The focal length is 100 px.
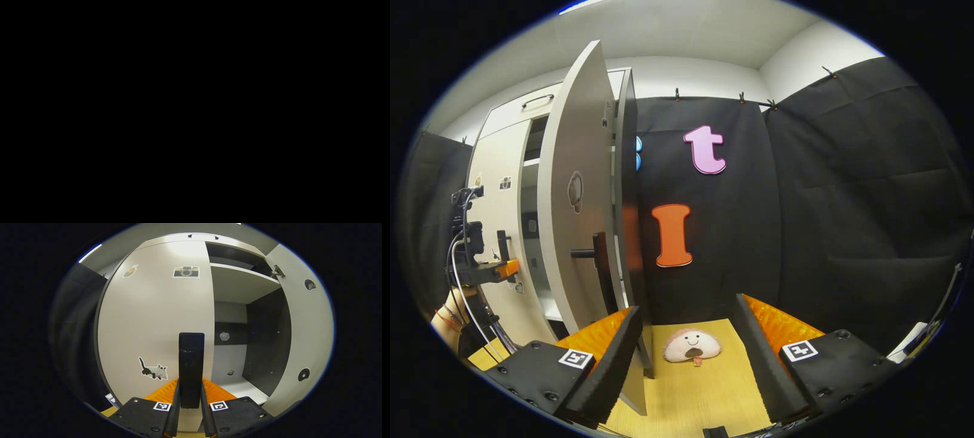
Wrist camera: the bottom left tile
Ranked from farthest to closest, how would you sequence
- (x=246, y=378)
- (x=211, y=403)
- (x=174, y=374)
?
(x=246, y=378), (x=174, y=374), (x=211, y=403)

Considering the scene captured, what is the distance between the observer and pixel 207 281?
0.517 ft

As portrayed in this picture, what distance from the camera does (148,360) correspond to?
15.0 cm

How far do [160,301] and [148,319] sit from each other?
0.042m

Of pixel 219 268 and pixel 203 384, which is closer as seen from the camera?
pixel 203 384

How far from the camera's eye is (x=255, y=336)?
0.363 metres

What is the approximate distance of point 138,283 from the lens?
0.155m

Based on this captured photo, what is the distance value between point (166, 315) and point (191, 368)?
0.340 ft

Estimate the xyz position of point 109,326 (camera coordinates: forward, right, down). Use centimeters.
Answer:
(15.1, -17.1, -1.4)

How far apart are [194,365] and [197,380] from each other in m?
0.025

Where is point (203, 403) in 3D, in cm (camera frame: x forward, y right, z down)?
(6.8, 1.4, 7.9)

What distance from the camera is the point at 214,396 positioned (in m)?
0.079

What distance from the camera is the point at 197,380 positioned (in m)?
0.111

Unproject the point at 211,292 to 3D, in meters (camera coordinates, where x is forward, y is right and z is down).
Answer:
(0.156, 0.039, -0.080)

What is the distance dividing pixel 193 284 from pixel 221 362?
1.422 ft

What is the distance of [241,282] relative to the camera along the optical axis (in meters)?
0.209

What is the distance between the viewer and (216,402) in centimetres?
6.8

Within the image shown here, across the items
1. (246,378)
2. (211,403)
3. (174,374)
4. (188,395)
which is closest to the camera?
(211,403)

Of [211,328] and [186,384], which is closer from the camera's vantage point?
[186,384]

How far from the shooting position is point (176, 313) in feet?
0.504

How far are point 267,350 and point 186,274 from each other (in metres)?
0.385

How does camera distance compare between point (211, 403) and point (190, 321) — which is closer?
point (211, 403)

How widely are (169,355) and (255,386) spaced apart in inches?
17.09
